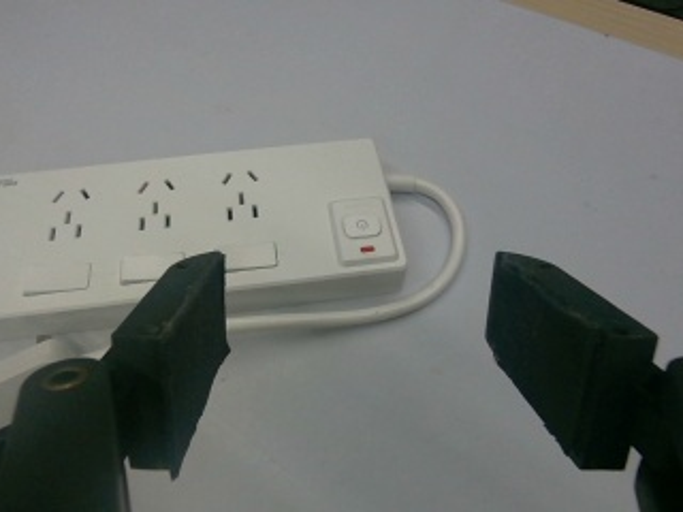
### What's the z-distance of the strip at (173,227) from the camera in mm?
227

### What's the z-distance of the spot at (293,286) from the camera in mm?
218

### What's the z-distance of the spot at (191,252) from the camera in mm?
220

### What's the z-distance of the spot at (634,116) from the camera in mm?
320

